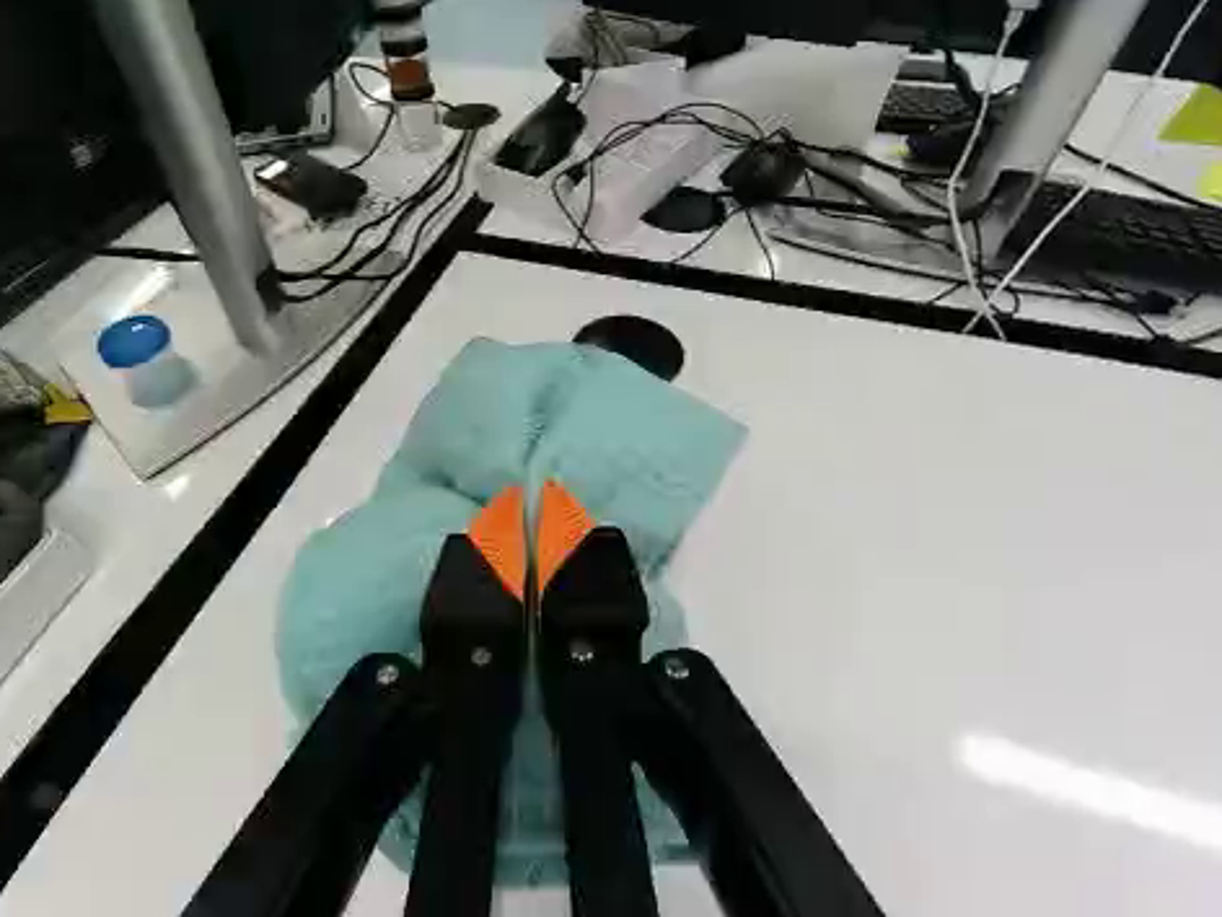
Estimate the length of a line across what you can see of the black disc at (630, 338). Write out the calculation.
Physical span: about 8.2 cm
Edges: (590, 321), (683, 361)
Span in pixels = sqrt((683 - 590)^2 + (361 - 321)^2) = 101 px
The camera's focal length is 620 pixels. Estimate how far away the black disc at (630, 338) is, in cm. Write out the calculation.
Distance from the camera = focal length * physical span / span in pixels = 620 * 8.2 / 101 = 50.3 cm
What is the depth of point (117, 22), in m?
0.334
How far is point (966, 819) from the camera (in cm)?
26.8
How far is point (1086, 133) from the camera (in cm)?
68.6
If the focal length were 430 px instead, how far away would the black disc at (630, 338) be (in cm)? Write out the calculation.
Distance from the camera = focal length * physical span / span in pixels = 430 * 8.2 / 101 = 34.9 cm
